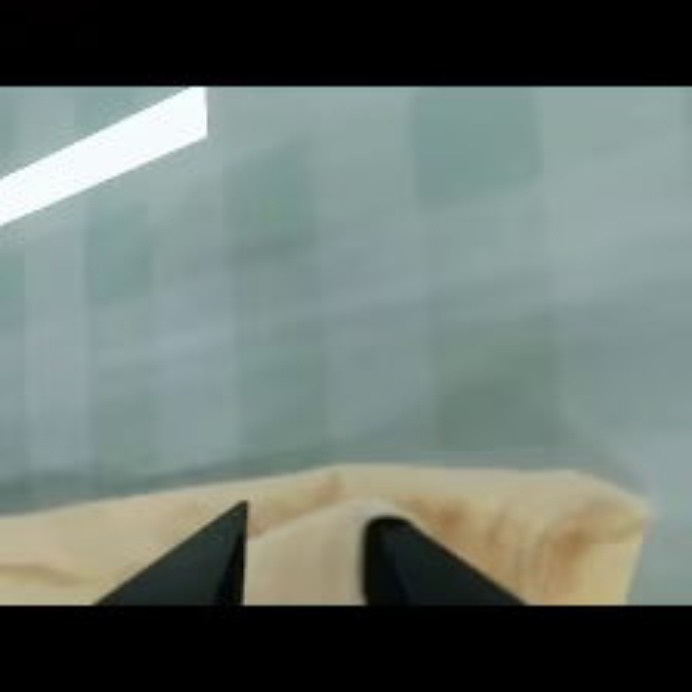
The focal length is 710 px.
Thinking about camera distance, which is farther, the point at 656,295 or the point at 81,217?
the point at 81,217

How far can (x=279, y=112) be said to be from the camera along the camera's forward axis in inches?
10.15

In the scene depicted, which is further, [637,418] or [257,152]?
[257,152]

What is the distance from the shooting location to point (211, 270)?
0.270 metres

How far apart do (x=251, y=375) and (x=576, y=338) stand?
11.2 cm

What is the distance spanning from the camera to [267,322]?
256 millimetres

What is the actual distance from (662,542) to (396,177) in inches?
5.26

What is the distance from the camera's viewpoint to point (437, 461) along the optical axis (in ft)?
0.722

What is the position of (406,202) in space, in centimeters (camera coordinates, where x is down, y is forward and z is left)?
(-5.9, 22.9, -3.4)

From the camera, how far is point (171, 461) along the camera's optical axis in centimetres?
27.5

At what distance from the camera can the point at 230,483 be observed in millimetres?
258

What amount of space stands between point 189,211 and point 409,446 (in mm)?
128

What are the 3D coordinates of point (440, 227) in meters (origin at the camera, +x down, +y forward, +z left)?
(-0.050, 0.223, -0.044)

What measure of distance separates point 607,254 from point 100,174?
209 mm

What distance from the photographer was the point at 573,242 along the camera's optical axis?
20.2 centimetres

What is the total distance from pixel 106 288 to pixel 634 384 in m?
0.206

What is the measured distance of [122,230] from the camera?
0.968ft

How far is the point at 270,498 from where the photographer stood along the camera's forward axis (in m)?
0.246

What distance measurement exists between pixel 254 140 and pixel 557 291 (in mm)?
126

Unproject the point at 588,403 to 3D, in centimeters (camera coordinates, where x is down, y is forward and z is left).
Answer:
(0.5, 19.8, -8.1)

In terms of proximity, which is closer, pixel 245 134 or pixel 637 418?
pixel 637 418
